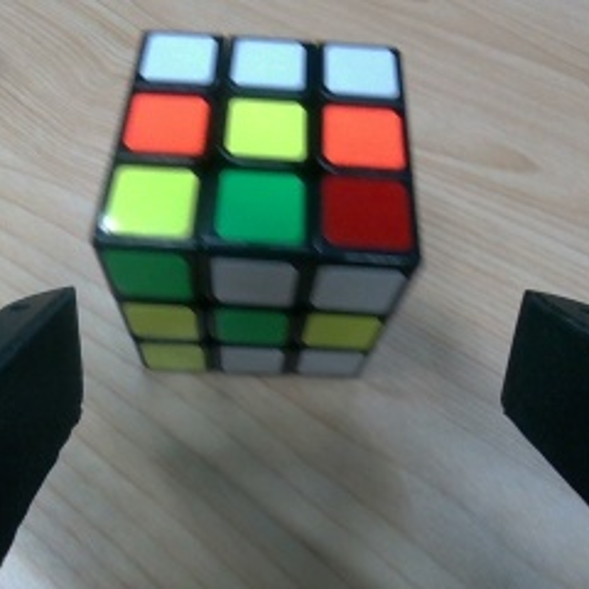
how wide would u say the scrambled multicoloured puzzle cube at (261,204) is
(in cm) 5.3 centimetres.
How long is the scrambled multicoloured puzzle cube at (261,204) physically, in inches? 2.9 inches.
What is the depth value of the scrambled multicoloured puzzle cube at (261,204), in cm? 9.2 centimetres.
